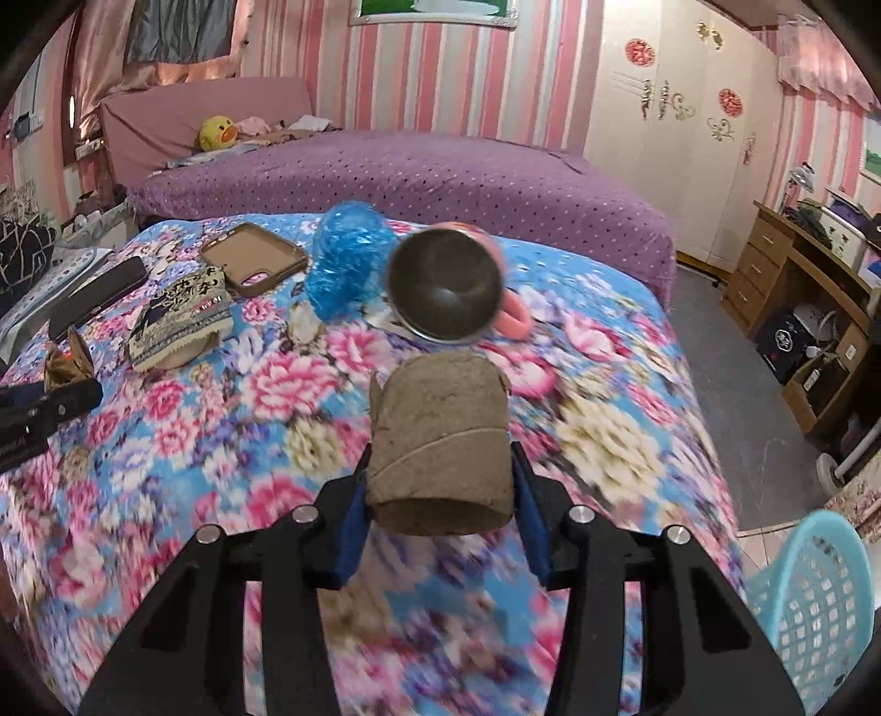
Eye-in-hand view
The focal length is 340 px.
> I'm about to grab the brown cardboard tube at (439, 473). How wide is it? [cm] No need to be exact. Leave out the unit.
4
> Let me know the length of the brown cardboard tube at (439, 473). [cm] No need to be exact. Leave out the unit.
6
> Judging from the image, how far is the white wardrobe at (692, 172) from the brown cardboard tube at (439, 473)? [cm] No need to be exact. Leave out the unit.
261
